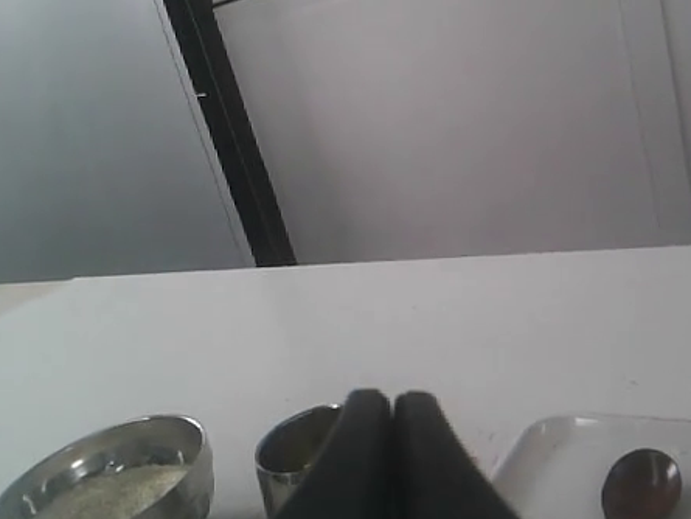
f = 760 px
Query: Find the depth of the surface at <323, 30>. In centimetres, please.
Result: 138.4 cm
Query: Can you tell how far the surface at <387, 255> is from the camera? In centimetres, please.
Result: 151.2 cm
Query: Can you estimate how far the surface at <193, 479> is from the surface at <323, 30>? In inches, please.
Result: 41.4 in
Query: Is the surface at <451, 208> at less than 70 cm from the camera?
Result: No
